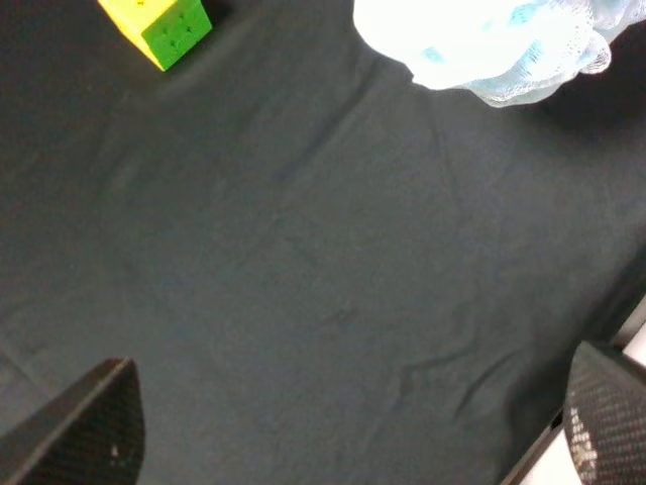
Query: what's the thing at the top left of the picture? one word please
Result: cube
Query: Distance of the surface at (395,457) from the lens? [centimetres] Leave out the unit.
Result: 41.7
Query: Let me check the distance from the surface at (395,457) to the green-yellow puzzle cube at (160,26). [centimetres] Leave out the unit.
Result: 35.6
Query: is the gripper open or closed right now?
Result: wide open
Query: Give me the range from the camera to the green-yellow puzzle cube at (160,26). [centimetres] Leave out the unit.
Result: 46.8
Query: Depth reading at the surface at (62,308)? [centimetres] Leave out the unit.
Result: 46.4
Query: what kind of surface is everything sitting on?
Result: it's a dark, slightly wrinkled cloth.
